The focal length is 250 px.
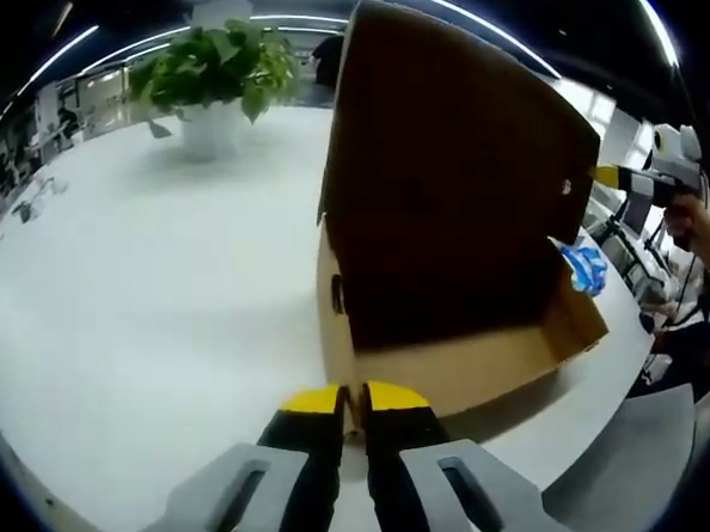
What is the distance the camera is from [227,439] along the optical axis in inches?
5.42

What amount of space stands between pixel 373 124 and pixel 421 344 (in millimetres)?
182

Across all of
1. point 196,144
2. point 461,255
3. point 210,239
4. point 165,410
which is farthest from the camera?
point 196,144

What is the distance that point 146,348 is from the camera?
0.541 ft

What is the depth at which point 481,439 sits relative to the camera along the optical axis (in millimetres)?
165

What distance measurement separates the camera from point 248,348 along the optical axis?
19.5 cm

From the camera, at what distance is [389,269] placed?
232 mm

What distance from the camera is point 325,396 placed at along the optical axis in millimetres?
96

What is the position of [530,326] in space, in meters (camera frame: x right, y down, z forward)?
(0.204, 0.070, 0.236)

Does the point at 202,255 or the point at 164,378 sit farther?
the point at 202,255

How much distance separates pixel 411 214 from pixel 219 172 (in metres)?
0.371

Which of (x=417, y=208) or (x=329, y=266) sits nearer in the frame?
(x=329, y=266)

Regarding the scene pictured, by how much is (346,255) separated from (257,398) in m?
0.140

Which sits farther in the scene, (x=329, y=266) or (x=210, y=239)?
(x=210, y=239)

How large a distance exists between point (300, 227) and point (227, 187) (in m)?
0.166

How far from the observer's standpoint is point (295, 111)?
2.585 ft

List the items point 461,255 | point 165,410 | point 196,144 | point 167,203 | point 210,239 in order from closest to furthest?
point 165,410, point 461,255, point 210,239, point 167,203, point 196,144

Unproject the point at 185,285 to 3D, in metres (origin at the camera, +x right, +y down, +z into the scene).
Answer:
(-0.178, 0.019, 0.223)

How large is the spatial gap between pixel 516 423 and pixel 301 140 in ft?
2.182

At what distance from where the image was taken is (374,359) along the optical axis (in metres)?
0.192

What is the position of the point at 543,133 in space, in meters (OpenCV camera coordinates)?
(0.184, -0.131, 0.170)

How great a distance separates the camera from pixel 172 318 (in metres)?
0.194

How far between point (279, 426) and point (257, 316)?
0.525ft
